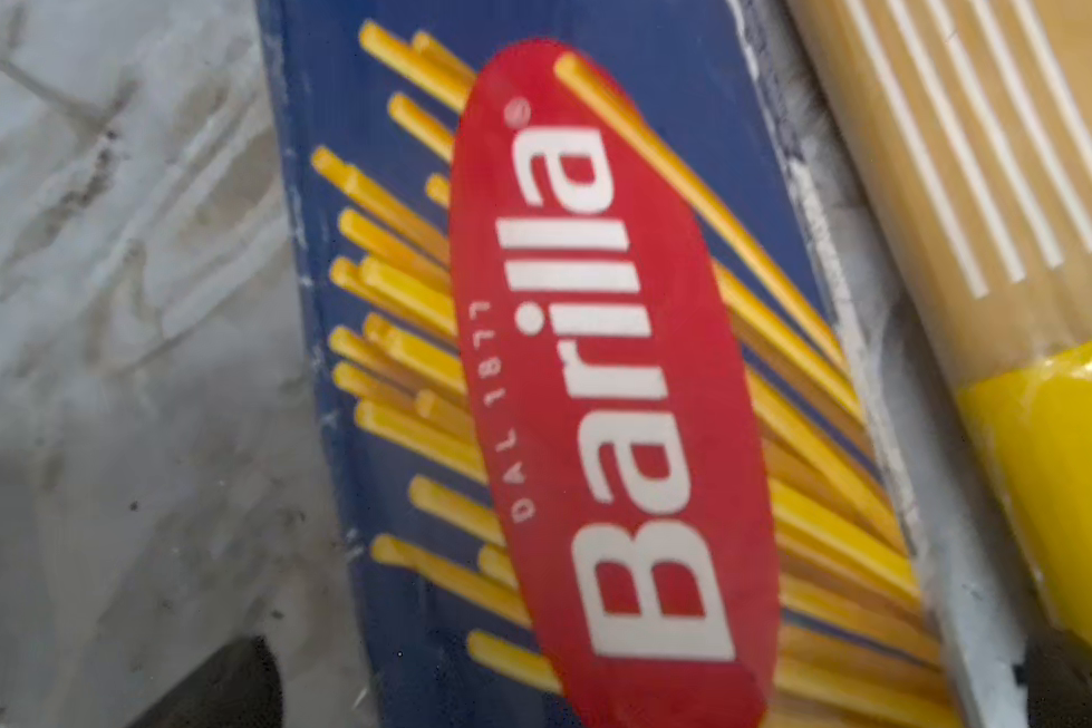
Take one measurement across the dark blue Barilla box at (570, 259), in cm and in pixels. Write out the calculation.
Physical size ≈ 6.6 cm
Edge pixels: (307, 328), (791, 202)
Size in pixels = √((791 − 307)² + (328 − 202)²) = 500 px
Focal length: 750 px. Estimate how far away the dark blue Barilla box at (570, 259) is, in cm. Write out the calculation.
Depth = focal length × physical size ÷ size in pixels = 750 × 6.6 ÷ 500 = 9.9 cm
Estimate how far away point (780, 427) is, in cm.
9.1
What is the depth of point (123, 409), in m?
0.13
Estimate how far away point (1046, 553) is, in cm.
10.6
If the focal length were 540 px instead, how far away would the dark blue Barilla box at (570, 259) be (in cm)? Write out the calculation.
Depth = focal length × physical size ÷ size in pixels = 540 × 6.6 ÷ 500 = 7.1 cm
